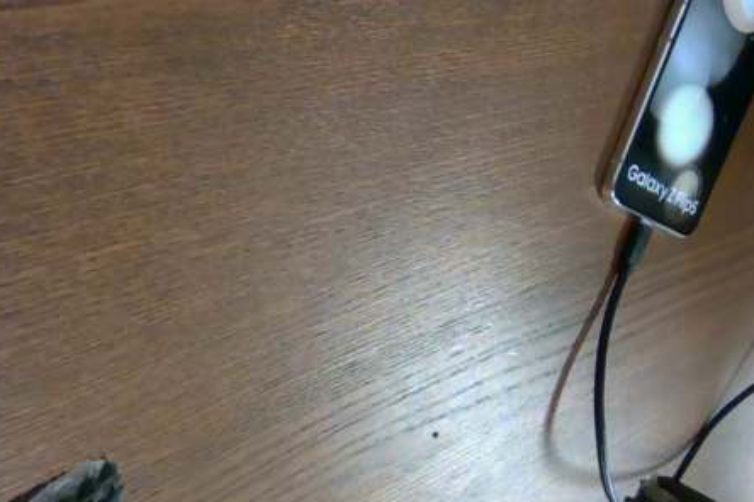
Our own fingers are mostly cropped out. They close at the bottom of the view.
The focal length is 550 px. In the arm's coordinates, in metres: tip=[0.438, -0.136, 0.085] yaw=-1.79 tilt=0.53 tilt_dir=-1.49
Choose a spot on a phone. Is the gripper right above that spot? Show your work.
Phone: pixel (719, 34)
Spot straight below the gripper: (234, 331)
Error right in the picture ≈ 0.213 m
Error up in the picture ≈ 0.104 m
Picture right, in the arm's axes = (cos(yaw), sin(yaw)) = (cos(-1.79), sin(-1.79)) = (-0.217, -0.976)
Picture up, in the arm's axes = (-sin(yaw), cos(yaw)) = (0.976, -0.217)
Move = error right × picture right + error up × picture up = 0.213 × (-0.217, -0.976) + 0.104 × (0.976, -0.217) = (0.055, -0.230) m
Target = tip + move = (0.438, -0.136) + (0.055, -0.230) = (0.493, -0.366) m
Distance to move = √(0.055² + (-0.230)²) = 0.236 m
Lined up (within 0.02 m)? 0.236 ≥ 0.02, so no
